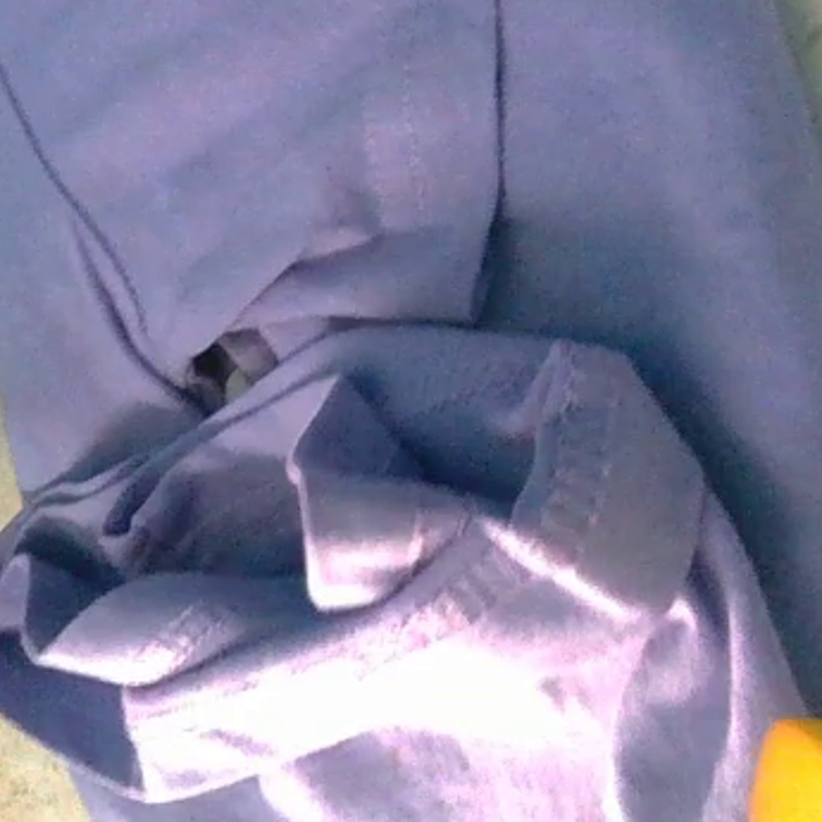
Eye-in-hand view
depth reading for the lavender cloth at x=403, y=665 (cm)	13
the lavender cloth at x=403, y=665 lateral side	right
